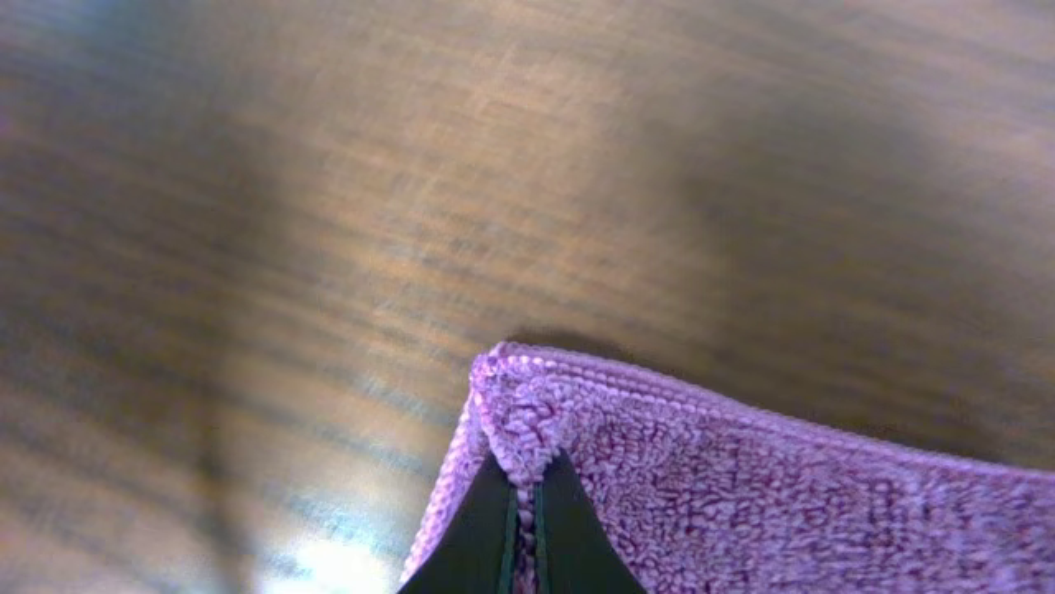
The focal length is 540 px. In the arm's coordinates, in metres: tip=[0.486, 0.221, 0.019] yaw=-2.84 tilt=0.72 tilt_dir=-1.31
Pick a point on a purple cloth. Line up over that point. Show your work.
Purple cloth: pixel (755, 502)
Where the gripper would land: (518, 484)
Error right in the image: about 0.048 m
Error up in the image: about -0.003 m
Image right, in the arm's axes = (cos(yaw), sin(yaw)) = (cos(-2.84), sin(-2.84)) = (-0.955, -0.297)
Image up, in the arm's axes = (-sin(yaw), cos(yaw)) = (0.297, -0.955)
Move = error right * image right + error up * image up = 0.048 * (-0.955, -0.297) + (-0.003) * (0.297, -0.955) = (-0.047, -0.011) m
New position = tip + move = (0.486, 0.221) + (-0.047, -0.011) = (0.439, 0.210) m
Length of the move = sqrt((-0.047)^2 + (-0.011)^2) = 0.048 m
Lined up already (within 0.02 m)? 0.048 >= 0.02, so no
